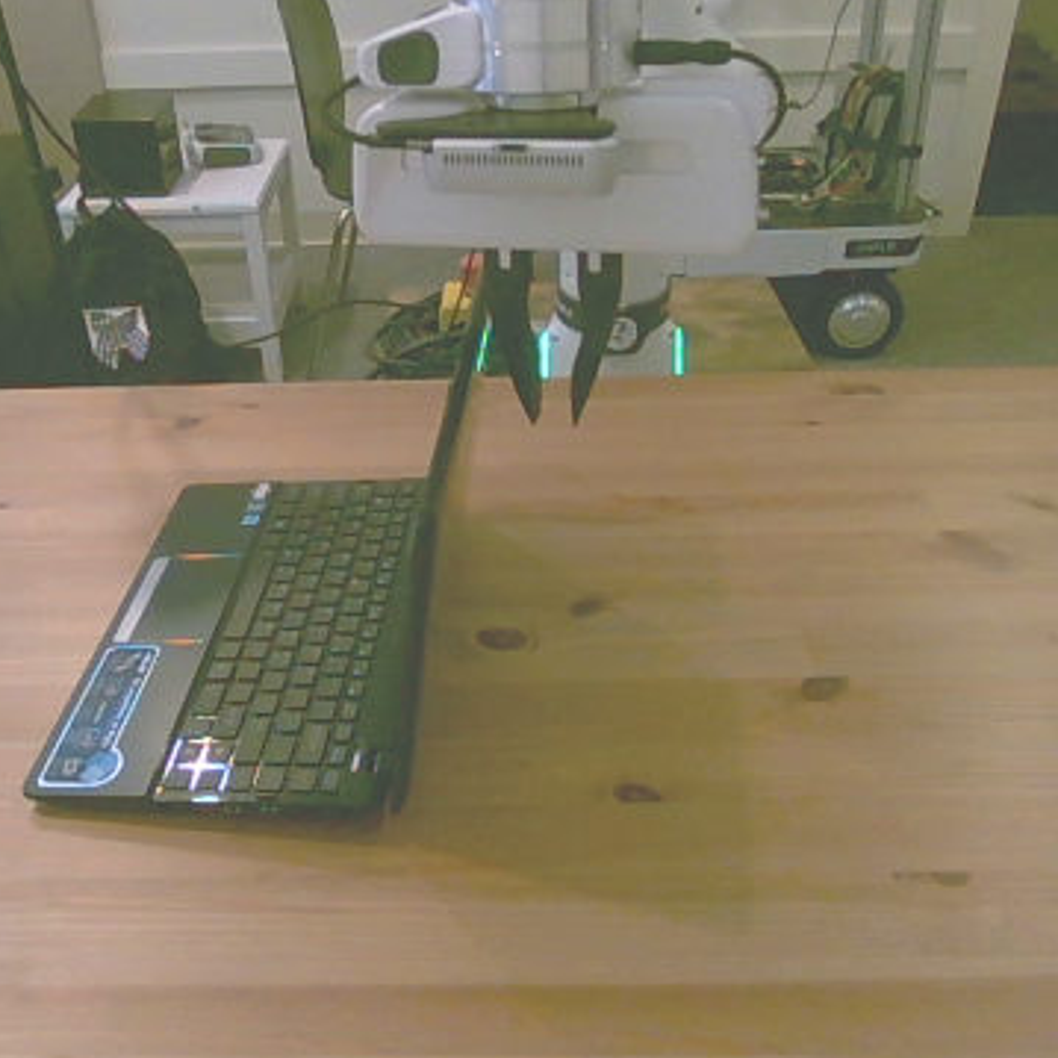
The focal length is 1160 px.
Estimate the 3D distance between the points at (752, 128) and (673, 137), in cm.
3.6
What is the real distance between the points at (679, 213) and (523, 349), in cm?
11.0
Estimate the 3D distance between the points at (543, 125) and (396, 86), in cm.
7.2
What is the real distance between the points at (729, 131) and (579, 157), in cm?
7.0
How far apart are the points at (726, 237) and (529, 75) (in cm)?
11.9
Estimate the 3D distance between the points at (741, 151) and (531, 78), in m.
0.100
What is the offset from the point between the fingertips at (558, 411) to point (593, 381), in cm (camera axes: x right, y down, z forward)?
1.6, -1.4, -2.7
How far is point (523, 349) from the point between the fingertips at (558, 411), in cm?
4.4
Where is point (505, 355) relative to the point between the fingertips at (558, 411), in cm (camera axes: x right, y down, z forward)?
-3.0, -2.9, -1.9
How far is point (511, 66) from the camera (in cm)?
50.9
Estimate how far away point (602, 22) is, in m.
0.502
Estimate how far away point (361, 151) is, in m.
0.569
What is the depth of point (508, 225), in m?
0.569
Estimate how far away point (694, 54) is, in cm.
52.1
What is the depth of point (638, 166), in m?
0.538
